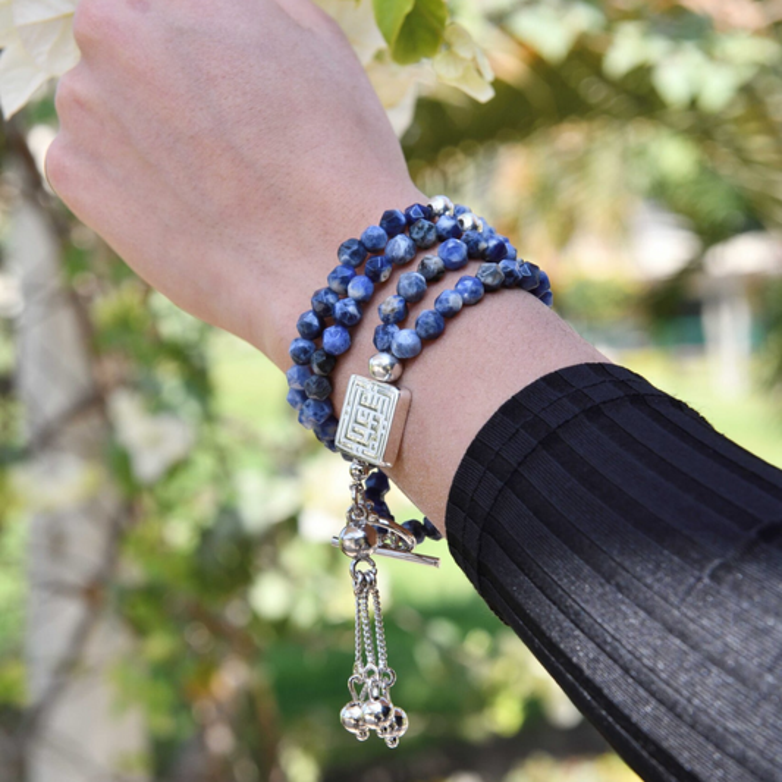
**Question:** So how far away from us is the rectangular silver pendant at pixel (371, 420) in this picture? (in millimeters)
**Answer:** 323 millimeters.

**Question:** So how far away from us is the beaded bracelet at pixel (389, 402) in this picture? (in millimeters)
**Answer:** 319 millimeters.

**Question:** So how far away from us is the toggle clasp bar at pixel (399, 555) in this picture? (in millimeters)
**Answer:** 367 millimeters.

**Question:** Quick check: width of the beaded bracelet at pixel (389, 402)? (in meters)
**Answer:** 0.074 meters.

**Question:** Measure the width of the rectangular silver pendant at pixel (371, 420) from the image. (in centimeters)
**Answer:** 1.7 centimeters.

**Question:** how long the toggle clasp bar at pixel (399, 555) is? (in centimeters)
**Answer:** 3.2 centimeters.

